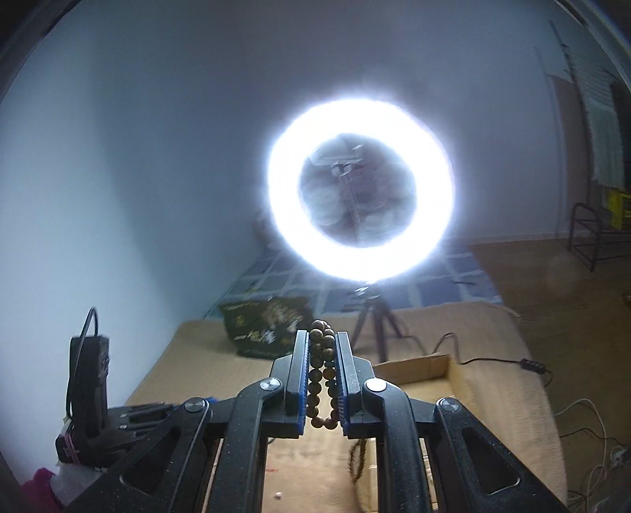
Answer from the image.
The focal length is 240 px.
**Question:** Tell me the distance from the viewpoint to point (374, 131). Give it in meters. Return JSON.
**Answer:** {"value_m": 0.262}

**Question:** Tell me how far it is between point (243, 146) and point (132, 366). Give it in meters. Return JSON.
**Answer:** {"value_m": 1.169}

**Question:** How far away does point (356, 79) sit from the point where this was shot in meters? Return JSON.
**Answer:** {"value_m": 1.128}

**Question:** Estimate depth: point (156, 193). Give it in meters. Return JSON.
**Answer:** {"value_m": 0.653}

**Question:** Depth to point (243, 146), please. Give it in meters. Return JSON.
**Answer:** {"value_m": 1.158}

